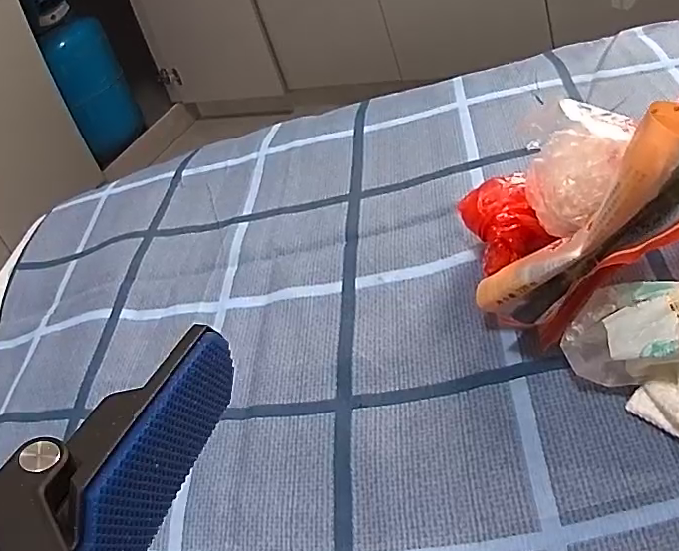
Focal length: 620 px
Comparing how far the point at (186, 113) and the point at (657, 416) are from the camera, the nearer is the point at (657, 416).
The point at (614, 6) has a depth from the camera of 118.3 cm.
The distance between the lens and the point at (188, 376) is 10.7 cm.
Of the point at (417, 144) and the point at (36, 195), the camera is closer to the point at (417, 144).
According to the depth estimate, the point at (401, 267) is 44.4 cm from the camera.
